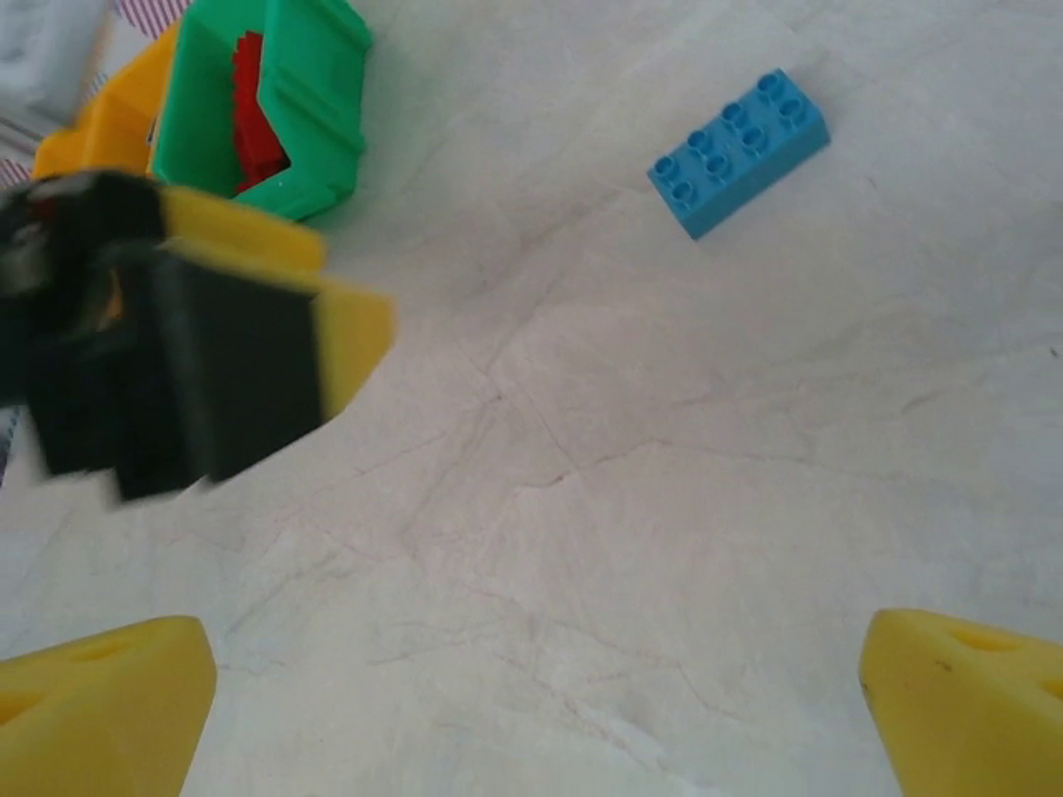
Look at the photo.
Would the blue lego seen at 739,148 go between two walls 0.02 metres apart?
nope
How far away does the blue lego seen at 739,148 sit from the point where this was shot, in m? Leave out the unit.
0.255
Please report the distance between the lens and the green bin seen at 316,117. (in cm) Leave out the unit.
39.3
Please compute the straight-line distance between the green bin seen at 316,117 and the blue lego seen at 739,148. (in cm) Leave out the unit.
26.2
